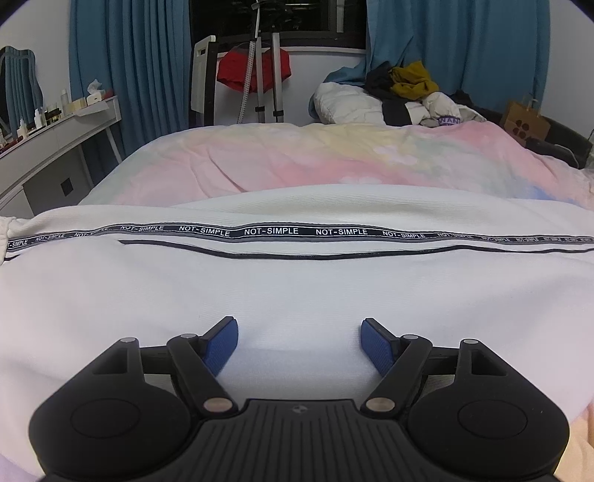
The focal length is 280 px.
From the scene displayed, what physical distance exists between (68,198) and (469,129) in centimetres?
209.3

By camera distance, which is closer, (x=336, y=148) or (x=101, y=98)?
(x=336, y=148)

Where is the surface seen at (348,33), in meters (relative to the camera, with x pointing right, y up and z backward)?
(0.270, 1.359, -1.248)

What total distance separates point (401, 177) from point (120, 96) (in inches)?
70.01

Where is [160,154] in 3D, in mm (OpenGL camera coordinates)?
(-253, 186, -422)

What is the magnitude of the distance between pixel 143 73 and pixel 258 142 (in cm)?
147.3

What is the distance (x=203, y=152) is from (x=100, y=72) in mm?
1659

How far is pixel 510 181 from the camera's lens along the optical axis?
400 mm

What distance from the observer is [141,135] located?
1423 millimetres

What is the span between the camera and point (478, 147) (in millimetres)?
489

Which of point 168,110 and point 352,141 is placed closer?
point 352,141

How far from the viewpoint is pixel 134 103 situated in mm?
1281

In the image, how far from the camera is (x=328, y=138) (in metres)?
0.485

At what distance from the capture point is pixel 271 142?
442mm

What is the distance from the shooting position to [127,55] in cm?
106.8

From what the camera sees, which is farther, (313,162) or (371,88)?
(371,88)

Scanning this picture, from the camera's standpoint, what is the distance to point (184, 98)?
4.261ft

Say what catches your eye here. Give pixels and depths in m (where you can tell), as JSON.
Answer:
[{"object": "white garment", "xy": [297, 289]}, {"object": "red cloth", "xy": [235, 69], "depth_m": 1.109}, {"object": "pastel duvet", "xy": [334, 163], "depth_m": 0.406}, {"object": "brown paper bag", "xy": [524, 122], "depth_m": 1.143}, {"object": "blue curtains", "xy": [130, 66], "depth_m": 1.123}, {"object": "white desk", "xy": [55, 136]}]
